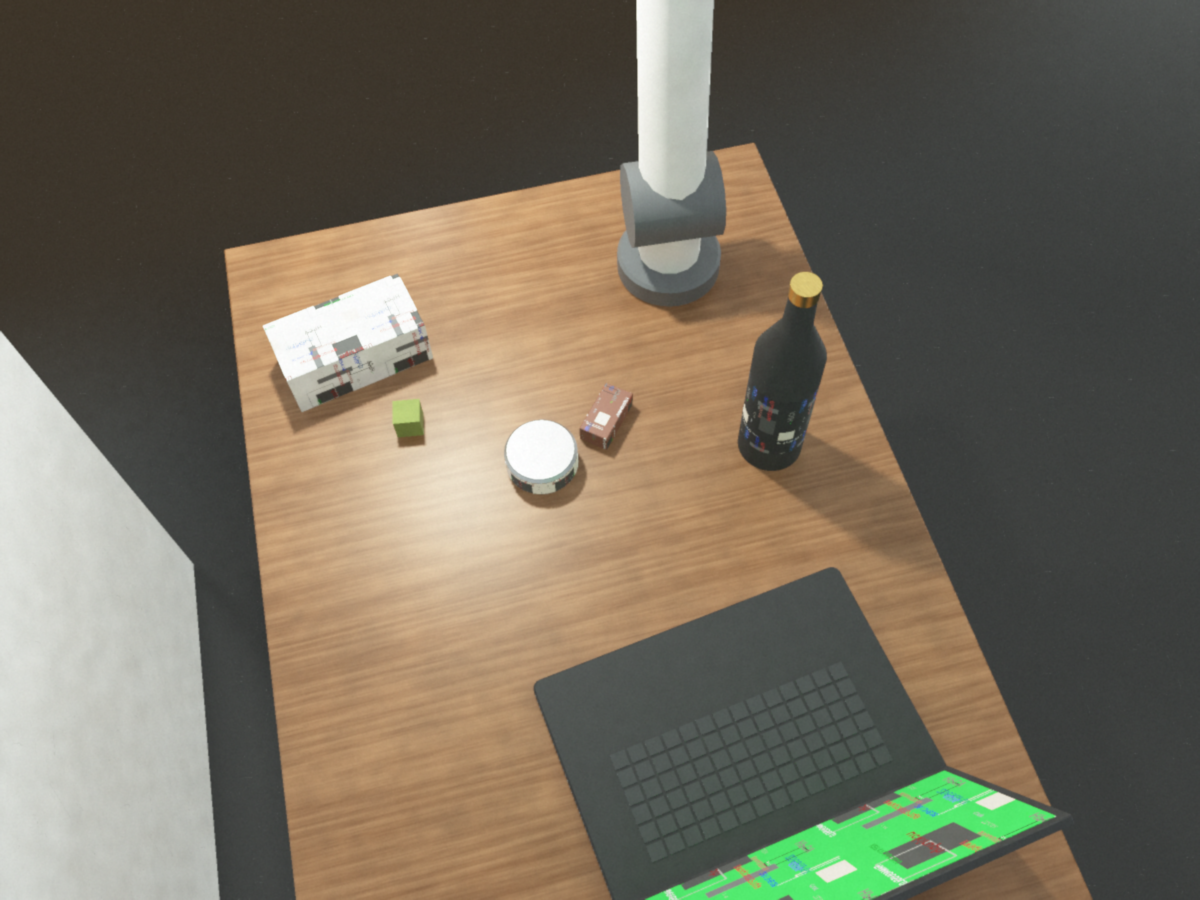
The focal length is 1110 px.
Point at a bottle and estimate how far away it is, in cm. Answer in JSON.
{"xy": [784, 381], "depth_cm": 113.2}
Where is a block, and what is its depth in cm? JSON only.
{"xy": [408, 418], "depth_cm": 130.1}
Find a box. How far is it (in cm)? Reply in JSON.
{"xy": [606, 416], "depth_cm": 130.5}
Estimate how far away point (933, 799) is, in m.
1.03
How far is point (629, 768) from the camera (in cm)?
111.4
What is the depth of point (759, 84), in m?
2.84
